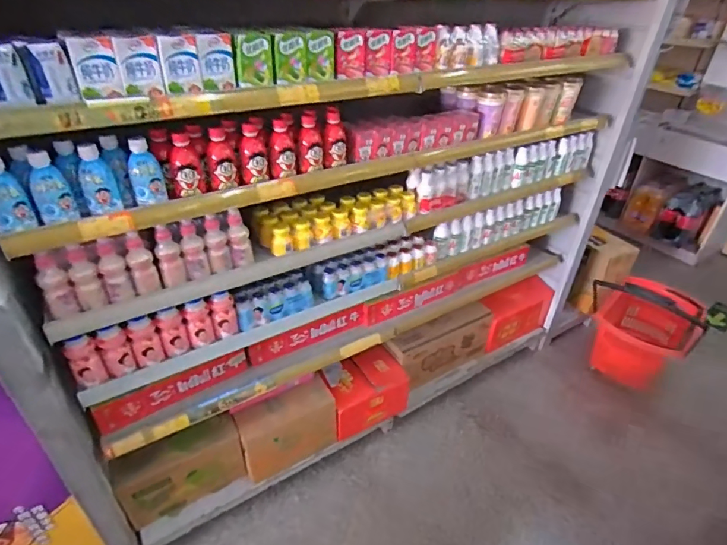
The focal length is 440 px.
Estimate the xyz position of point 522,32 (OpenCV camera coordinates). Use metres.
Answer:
(0.439, -0.662, 1.210)

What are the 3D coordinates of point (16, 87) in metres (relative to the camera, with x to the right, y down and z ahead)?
(-0.540, -0.288, 0.681)

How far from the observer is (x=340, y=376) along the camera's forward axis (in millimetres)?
1575

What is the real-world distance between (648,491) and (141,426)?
6.055ft

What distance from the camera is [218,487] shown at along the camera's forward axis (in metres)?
1.330

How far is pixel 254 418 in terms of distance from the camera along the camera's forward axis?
134.4 centimetres

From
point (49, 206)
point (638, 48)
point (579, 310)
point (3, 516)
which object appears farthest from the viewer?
point (579, 310)

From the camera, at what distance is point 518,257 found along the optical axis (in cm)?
177.1

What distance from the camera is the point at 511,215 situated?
5.122 ft

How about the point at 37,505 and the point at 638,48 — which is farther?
the point at 638,48

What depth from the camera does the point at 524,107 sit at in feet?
4.325

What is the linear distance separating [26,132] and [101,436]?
2.484ft

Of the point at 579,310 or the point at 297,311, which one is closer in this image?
the point at 297,311

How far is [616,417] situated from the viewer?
6.120 feet

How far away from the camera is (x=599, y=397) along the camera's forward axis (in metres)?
1.934

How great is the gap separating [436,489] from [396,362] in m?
0.452

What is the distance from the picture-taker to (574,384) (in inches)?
80.77

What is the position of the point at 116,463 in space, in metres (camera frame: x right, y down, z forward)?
(-0.661, 0.512, 1.170)

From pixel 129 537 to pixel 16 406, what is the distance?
2.061ft

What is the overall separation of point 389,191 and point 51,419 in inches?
38.73

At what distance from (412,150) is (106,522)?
1295mm

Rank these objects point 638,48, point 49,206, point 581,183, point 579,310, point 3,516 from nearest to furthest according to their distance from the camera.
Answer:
point 49,206
point 3,516
point 638,48
point 581,183
point 579,310

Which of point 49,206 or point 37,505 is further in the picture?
point 37,505
